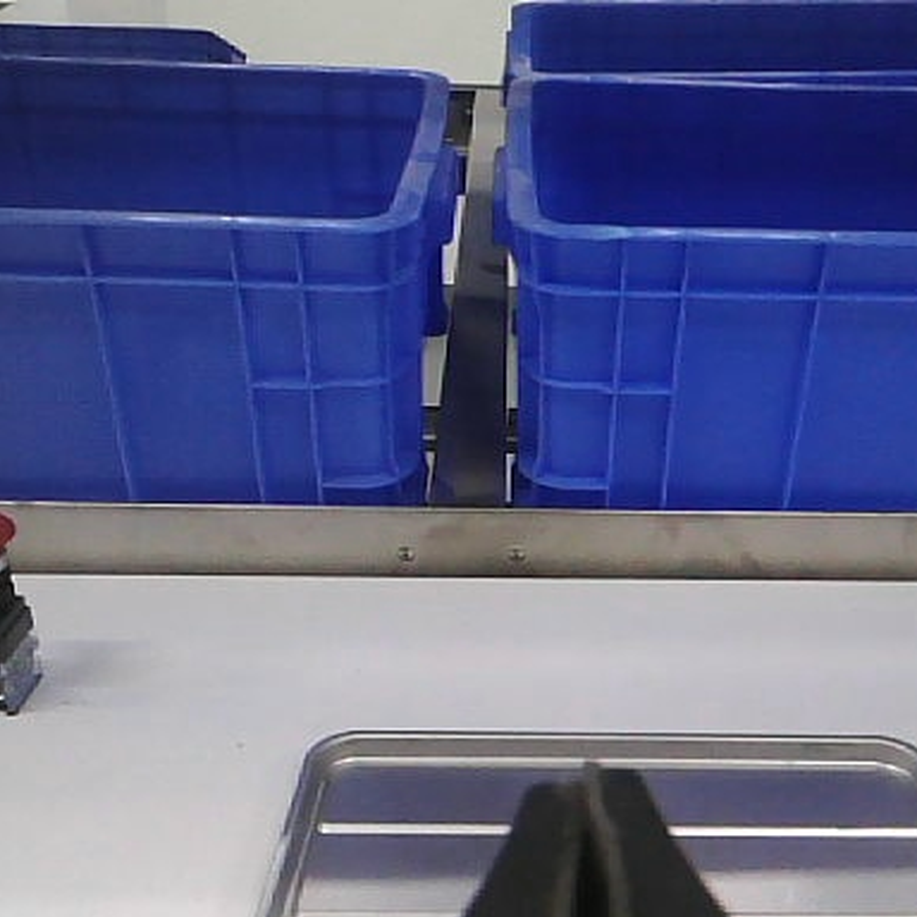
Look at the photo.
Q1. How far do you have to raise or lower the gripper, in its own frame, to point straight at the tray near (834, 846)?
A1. 6.8 inches down.

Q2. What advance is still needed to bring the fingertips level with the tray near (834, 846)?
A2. Approx. 10.0 inches.

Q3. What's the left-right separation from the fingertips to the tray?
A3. 3.6 inches to the right.

